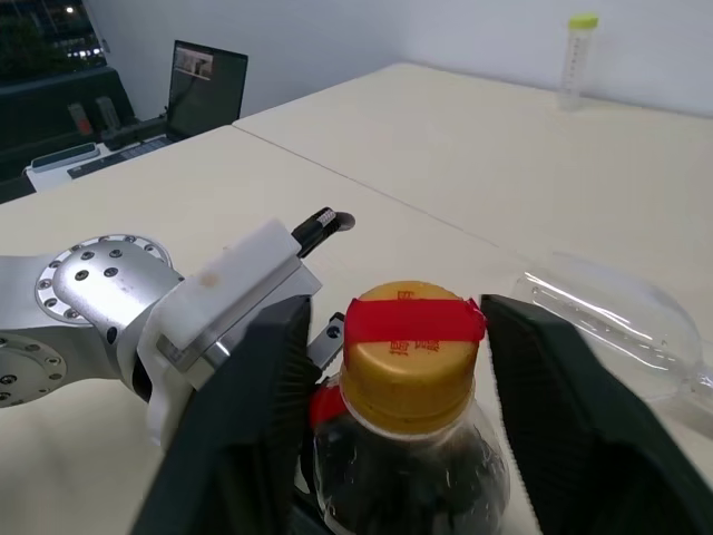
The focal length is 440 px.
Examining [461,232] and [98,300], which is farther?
[461,232]

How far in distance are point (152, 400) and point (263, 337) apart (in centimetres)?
9.7

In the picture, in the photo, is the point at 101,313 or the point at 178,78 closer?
the point at 101,313

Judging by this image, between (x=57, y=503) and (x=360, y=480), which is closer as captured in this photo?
(x=360, y=480)

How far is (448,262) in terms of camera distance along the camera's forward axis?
0.38m

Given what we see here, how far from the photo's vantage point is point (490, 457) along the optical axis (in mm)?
110

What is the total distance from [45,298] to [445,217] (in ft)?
1.10

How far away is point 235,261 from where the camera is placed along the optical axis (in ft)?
0.42

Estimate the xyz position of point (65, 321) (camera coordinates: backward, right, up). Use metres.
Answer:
(-0.190, -0.122, -0.026)

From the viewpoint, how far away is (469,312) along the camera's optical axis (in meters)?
0.09

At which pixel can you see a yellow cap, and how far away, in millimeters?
(407, 358), 84 millimeters

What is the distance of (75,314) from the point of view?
7.60 inches

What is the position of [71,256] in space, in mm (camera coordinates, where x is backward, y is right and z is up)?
(-210, -132, 2)

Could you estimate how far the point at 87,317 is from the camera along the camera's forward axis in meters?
0.19

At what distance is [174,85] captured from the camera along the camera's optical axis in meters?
1.02

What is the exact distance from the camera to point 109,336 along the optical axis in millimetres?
189

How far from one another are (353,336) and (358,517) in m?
0.05
